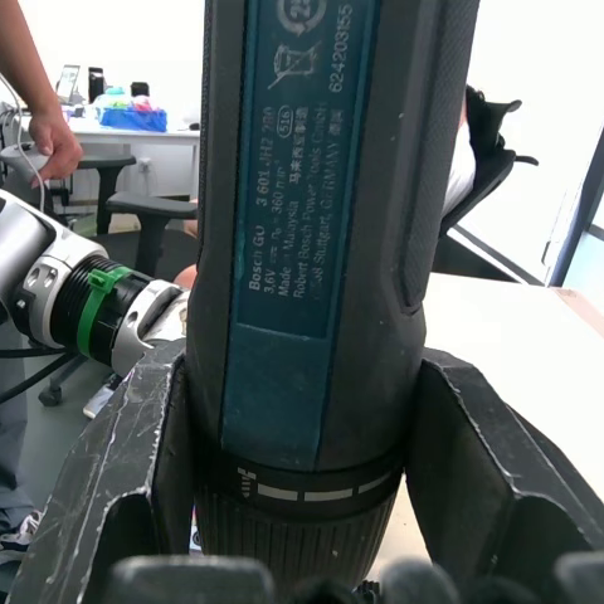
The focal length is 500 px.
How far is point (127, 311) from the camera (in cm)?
25.6
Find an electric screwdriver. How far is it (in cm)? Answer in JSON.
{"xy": [332, 97], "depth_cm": 5.8}
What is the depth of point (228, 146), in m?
0.062
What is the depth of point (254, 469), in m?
0.075
